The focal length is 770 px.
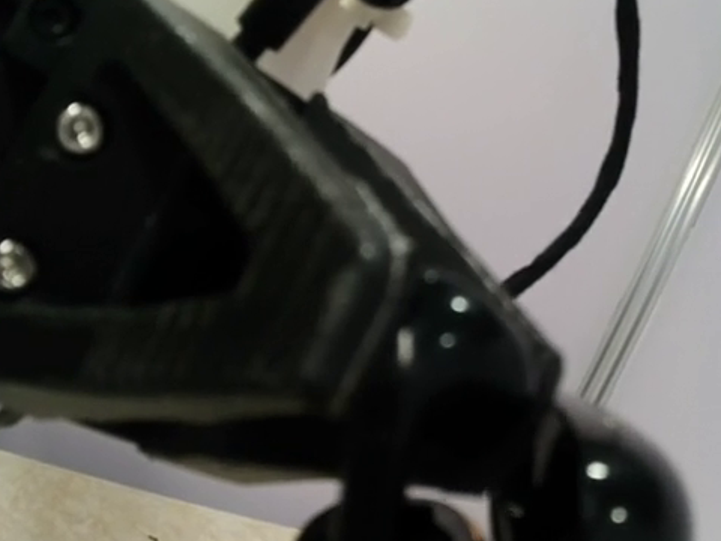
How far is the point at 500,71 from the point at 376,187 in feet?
2.471

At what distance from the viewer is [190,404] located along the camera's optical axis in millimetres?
69

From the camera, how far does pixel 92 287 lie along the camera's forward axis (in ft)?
0.318

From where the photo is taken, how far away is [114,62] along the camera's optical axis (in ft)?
0.306

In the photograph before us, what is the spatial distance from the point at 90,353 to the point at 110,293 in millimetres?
23

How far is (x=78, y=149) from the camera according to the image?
97 millimetres

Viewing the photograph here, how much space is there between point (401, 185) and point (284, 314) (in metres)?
0.050

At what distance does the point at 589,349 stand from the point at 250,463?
36.28 inches

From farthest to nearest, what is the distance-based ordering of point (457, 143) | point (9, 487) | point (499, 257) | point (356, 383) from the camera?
point (499, 257) → point (457, 143) → point (9, 487) → point (356, 383)

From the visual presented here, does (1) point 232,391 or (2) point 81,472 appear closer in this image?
(1) point 232,391

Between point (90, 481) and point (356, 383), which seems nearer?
point (356, 383)

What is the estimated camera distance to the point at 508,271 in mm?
881

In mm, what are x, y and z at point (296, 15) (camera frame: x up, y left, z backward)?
(48, 12, -142)

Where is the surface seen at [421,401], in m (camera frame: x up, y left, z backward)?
(-0.011, -0.005, -0.064)

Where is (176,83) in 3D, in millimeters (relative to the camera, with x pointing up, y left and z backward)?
(21, 20, -83)

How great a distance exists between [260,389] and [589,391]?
960 mm

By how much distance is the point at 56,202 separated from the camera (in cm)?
9.7

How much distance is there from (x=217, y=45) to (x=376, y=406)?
0.051m

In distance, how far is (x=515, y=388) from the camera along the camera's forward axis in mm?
68

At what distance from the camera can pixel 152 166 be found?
0.098m

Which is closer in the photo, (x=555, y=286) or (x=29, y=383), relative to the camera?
(x=29, y=383)

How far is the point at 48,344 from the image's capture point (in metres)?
0.081

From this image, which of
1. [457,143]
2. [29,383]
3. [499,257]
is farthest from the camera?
[499,257]
